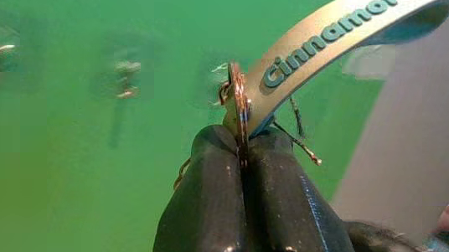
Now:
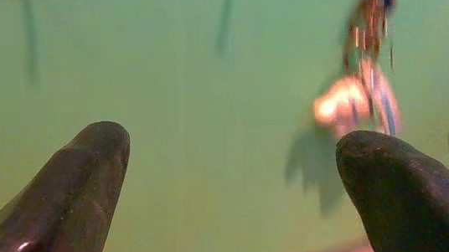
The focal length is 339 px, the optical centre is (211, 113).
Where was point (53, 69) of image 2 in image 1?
out of view
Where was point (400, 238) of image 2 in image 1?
on the gripper
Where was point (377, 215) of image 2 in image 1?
on the gripper
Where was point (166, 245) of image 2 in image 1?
out of view
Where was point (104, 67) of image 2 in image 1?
out of view
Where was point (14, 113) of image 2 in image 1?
out of view
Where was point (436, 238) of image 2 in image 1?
on the gripper
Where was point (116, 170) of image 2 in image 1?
on the gripper
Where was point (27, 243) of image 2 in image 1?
on the gripper
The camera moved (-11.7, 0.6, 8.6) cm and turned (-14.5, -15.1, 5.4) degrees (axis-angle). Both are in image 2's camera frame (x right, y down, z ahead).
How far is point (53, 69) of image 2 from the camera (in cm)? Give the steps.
In image 1: out of view, so can't triangulate
Depth by eye ≈ 18.1 cm
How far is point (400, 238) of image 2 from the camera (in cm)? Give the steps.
In image 1: it moves with the camera, so can't triangulate
Depth by eye ≈ 7.3 cm
